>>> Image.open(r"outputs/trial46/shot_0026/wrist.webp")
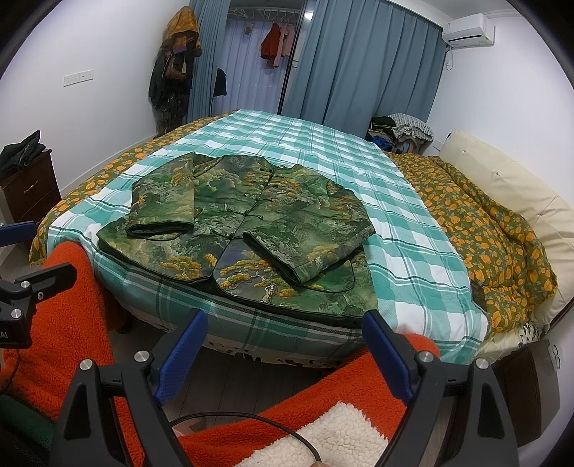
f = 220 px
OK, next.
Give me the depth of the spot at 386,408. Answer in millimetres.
About 174 millimeters.

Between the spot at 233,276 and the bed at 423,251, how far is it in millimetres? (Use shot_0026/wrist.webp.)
Around 576 millimeters, point to point.

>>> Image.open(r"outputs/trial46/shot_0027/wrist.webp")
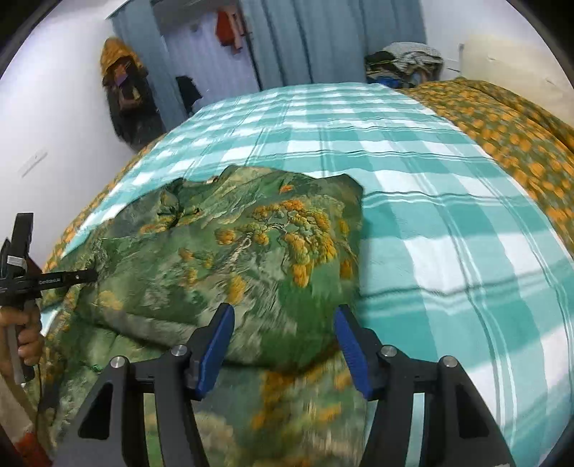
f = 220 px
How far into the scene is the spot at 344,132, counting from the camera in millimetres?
About 522 millimeters.

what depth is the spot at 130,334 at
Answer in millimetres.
188 millimeters or so.

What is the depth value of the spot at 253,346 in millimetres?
The depth is 154 millimeters.

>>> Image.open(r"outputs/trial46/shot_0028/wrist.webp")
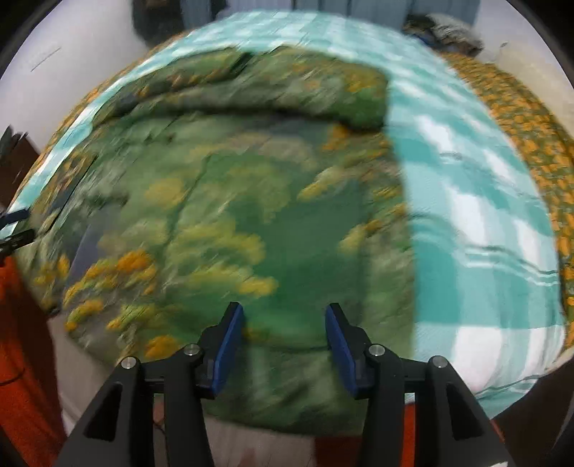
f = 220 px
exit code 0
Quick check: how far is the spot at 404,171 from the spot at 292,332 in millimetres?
Close to 212 millimeters.

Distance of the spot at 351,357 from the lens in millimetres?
The depth is 71 millimeters.

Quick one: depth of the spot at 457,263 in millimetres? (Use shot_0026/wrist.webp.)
571 millimeters from the camera.

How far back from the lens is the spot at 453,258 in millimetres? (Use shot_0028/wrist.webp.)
Maybe 176 millimeters.

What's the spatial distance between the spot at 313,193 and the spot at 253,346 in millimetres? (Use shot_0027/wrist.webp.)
They're about 176 millimeters apart.

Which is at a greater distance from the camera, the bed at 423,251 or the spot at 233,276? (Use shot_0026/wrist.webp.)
the bed at 423,251

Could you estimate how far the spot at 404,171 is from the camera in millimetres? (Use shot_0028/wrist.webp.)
215 millimeters.

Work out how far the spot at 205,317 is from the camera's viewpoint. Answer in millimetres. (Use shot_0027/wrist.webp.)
173 millimeters.

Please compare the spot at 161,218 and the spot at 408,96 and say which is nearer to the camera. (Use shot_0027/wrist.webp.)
Going with the spot at 161,218.

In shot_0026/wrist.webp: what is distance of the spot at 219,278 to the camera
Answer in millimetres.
The spot at 219,278 sits about 323 millimeters away.

